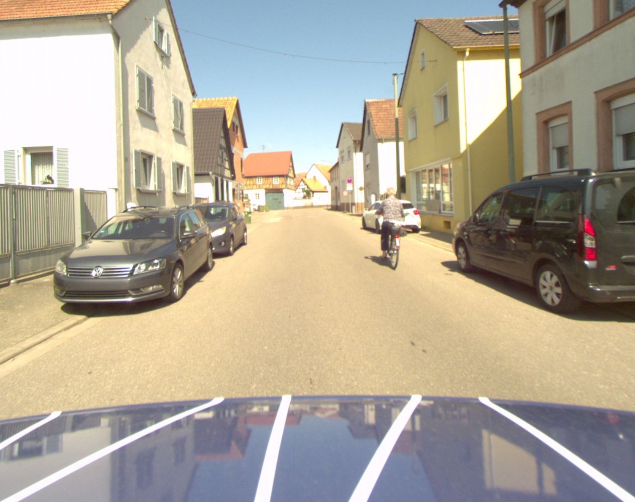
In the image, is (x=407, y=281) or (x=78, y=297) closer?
(x=78, y=297)

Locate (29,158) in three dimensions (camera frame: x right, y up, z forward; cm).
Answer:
(-837, 266, 1026)

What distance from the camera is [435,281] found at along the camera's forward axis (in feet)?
26.1

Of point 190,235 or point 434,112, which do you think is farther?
point 434,112

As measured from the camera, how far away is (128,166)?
1084cm

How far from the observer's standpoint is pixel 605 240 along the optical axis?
4.65 m

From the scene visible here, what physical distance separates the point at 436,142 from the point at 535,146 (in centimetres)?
651

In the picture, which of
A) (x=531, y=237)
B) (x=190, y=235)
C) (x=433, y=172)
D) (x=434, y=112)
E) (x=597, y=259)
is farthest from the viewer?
(x=433, y=172)

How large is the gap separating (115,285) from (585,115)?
9.38 meters

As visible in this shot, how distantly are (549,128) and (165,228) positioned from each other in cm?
917

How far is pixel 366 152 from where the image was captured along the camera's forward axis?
3350cm

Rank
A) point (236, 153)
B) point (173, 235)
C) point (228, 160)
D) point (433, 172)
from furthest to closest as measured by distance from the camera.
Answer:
point (236, 153) > point (228, 160) > point (433, 172) > point (173, 235)

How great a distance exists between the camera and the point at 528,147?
1017cm

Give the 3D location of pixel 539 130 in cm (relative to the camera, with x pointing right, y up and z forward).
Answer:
(547, 302, 972)

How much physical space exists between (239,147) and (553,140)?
2790 centimetres

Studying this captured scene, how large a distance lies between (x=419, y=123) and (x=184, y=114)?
10847 millimetres

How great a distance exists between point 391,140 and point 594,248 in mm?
24640

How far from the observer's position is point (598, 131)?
787 centimetres

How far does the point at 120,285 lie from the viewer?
5.10 meters

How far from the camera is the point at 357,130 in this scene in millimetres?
42011

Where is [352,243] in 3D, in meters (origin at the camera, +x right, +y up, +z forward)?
(1.25, 0.33, 14.47)

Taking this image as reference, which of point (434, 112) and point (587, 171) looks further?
point (434, 112)

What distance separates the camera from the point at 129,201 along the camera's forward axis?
11.0m
